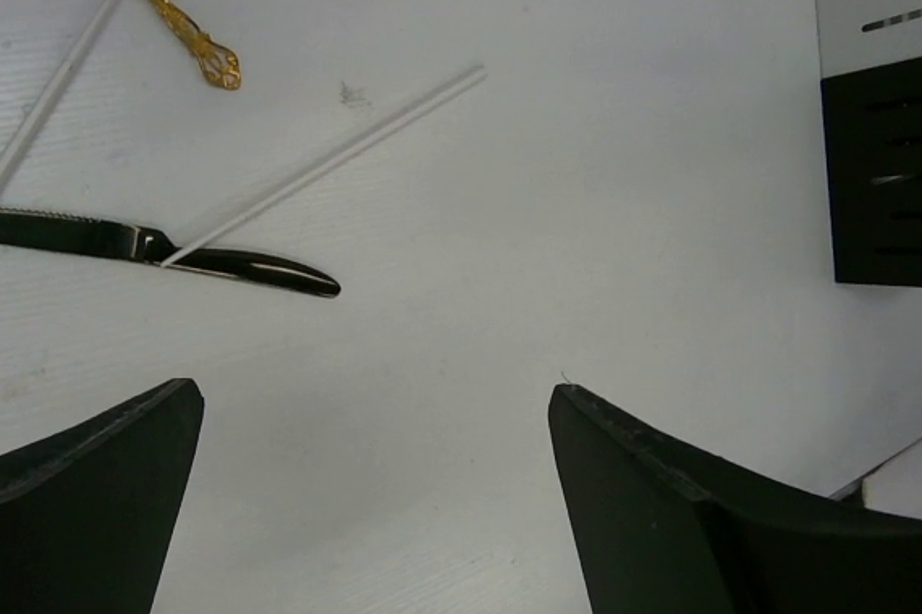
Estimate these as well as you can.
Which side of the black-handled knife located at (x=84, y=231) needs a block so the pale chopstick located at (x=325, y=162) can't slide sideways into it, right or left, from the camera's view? Right
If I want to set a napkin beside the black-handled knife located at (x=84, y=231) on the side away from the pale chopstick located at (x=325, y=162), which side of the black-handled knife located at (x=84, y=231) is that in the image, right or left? Left
